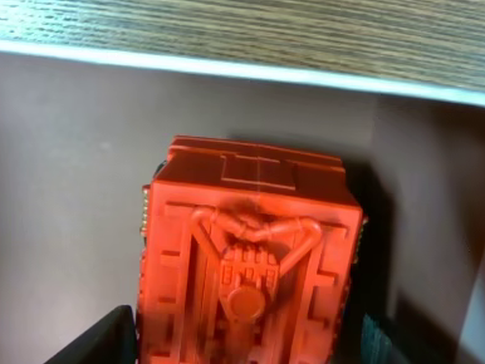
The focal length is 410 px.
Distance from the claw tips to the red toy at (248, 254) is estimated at 2.3 centimetres.
